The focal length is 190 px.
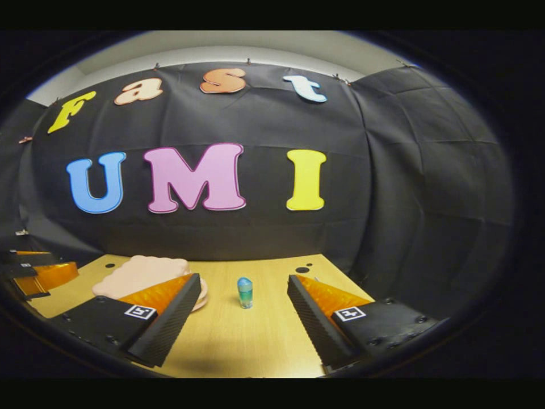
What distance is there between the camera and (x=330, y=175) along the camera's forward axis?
720 mm

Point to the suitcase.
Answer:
[143,275]

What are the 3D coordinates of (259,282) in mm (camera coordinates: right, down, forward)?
(-38, 308, 581)

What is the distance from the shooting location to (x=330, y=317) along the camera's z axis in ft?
0.253

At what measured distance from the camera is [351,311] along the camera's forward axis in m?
0.074

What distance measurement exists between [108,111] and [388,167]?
50.85 inches

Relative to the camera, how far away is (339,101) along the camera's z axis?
70.5 centimetres

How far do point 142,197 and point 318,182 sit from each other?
68.7 cm

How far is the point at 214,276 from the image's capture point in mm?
594

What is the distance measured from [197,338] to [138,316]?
39.4cm

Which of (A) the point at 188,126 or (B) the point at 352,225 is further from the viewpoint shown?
(B) the point at 352,225

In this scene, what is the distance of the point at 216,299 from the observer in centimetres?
46.4

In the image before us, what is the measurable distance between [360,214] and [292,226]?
14.39 inches

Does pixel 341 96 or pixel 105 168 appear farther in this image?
pixel 341 96

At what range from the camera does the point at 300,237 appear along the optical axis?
0.745 metres

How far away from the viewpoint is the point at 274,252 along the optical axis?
74.1 cm

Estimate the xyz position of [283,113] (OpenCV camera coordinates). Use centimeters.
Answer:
(5.8, -40.6, 63.6)
